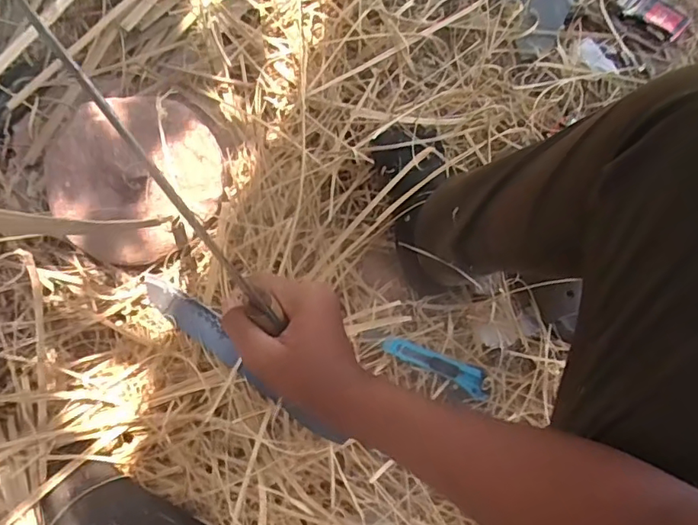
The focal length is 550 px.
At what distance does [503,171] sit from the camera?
0.51m

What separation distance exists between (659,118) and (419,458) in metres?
0.26

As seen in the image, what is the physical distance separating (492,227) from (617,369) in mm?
207

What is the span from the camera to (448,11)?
2.603ft

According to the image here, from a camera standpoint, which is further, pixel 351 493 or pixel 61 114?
pixel 61 114

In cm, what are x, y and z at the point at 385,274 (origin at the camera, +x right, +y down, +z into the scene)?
(5.0, 1.6, 74.3)

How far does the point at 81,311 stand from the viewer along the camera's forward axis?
664 mm

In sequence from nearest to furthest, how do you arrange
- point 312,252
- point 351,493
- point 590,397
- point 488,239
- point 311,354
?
point 590,397 < point 311,354 < point 488,239 < point 351,493 < point 312,252

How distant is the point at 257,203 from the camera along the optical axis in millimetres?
710

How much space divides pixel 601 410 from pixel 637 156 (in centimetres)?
15.8

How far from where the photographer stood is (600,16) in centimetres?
76.5

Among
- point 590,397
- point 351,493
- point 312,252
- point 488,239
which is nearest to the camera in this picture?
point 590,397

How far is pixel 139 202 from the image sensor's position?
667 millimetres

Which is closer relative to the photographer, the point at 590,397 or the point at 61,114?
the point at 590,397

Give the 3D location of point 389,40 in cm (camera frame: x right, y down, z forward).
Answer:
(5.9, -31.9, 78.8)

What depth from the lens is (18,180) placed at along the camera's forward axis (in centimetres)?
73.7

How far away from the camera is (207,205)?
2.220ft

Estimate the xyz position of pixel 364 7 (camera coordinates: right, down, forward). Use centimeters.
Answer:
(2.2, -35.6, 76.6)

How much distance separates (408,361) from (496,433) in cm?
35.3

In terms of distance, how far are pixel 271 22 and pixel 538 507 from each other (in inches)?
27.38

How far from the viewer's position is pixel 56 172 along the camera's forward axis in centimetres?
65.1

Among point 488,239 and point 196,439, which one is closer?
point 488,239

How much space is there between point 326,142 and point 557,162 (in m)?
0.39
